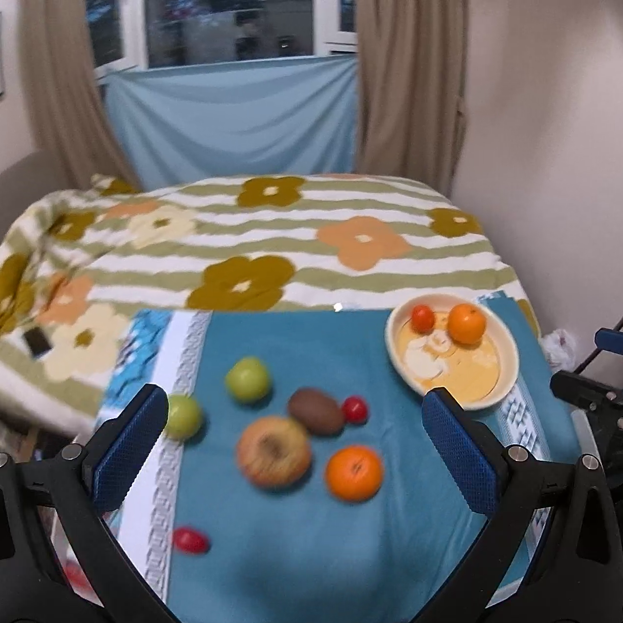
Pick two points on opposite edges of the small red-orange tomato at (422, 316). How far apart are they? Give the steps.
Real size: about 4.2 cm
Opposite edges: (419, 334), (425, 304)
Apparent size = sqrt((425 - 419)^2 + (334 - 304)^2) = 31 px
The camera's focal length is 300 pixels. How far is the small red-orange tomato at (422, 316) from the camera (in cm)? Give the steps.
Distance = focal length * real size / apparent size = 300 * 4.2 / 31 = 40.6 cm
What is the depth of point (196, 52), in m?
1.048
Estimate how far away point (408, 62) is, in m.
0.961
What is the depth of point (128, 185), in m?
1.372
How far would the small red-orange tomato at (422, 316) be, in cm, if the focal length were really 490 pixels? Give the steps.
Distance = focal length * real size / apparent size = 490 * 4.2 / 31 = 66.4 cm
